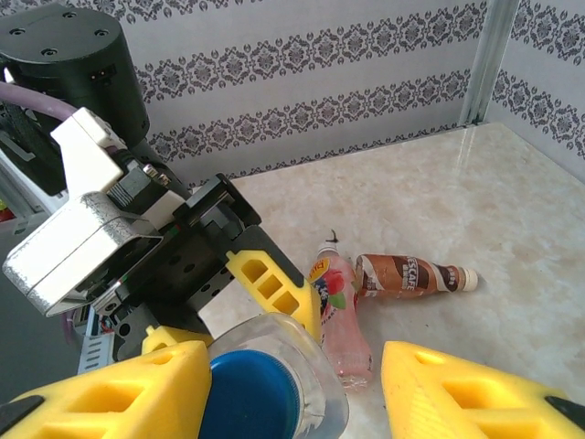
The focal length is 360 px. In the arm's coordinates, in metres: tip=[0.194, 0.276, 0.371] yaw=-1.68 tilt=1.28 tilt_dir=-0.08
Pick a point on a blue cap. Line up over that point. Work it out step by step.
Blue cap: pixel (247, 402)
Spot straight below the gripper: (299, 380)
Offset right in the image ≈ -0.014 m
Offset up in the image ≈ -0.007 m
Image right, in the arm's axes = (cos(yaw), sin(yaw)) = (cos(-1.68), sin(-1.68)) = (-0.109, -0.994)
Image up, in the arm's axes = (-sin(yaw), cos(yaw)) = (0.994, -0.109)
Move = offset right · image right + offset up · image up = -0.014 · (-0.109, -0.994) + (-0.007) · (0.994, -0.109) = (-0.005, 0.015) m
Goal = tip + move = (0.194, 0.276) + (-0.005, 0.015) = (0.189, 0.291) m
Length of the move = √((-0.005)² + 0.015²) = 0.016 m
Lined up already (within 0.02 m)? 0.016 < 0.02, so yes
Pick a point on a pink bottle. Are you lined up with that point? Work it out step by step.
Pink bottle: pixel (343, 315)
Spot straight below the gripper: (299, 380)
Offset right in the image ≈ 0.034 m
Offset up in the image ≈ 0.197 m
Image right, in the arm's axes = (cos(yaw), sin(yaw)) = (cos(-1.68), sin(-1.68)) = (-0.109, -0.994)
Image up, in the arm's axes = (-sin(yaw), cos(yaw)) = (0.994, -0.109)
Move = offset right · image right + offset up · image up = 0.034 · (-0.109, -0.994) + 0.197 · (0.994, -0.109) = (0.192, -0.055) m
Goal = tip + move = (0.194, 0.276) + (0.192, -0.055) = (0.386, 0.221) m
Length of the move = √(0.192² + (-0.055)²) = 0.200 m
Lined up (within 0.02 m)? 0.200 ≥ 0.02, so no
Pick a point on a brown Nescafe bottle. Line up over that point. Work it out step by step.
Brown Nescafe bottle: pixel (407, 276)
Spot straight below the gripper: (299, 380)
Offset right in the image ≈ 0.126 m
Offset up in the image ≈ 0.257 m
Image right, in the arm's axes = (cos(yaw), sin(yaw)) = (cos(-1.68), sin(-1.68)) = (-0.109, -0.994)
Image up, in the arm's axes = (-sin(yaw), cos(yaw)) = (0.994, -0.109)
Move = offset right · image right + offset up · image up = 0.126 · (-0.109, -0.994) + 0.257 · (0.994, -0.109) = (0.242, -0.153) m
Goal = tip + move = (0.194, 0.276) + (0.242, -0.153) = (0.436, 0.123) m
Length of the move = √(0.242² + (-0.153)²) = 0.286 m
Lined up already (within 0.02 m)? 0.286 ≥ 0.02, so no
